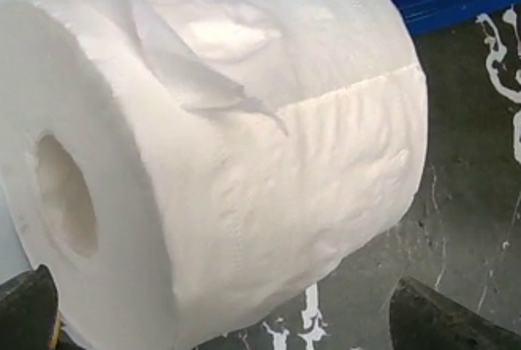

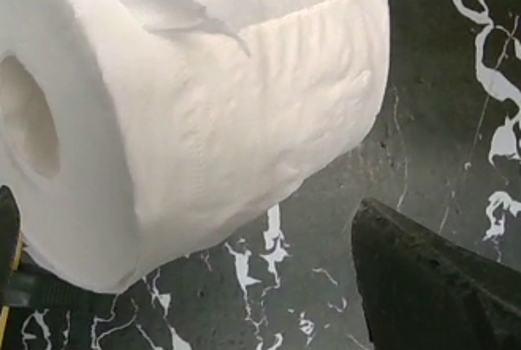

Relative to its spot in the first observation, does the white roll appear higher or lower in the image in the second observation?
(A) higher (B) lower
A

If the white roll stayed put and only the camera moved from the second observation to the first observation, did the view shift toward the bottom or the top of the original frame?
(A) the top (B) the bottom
A

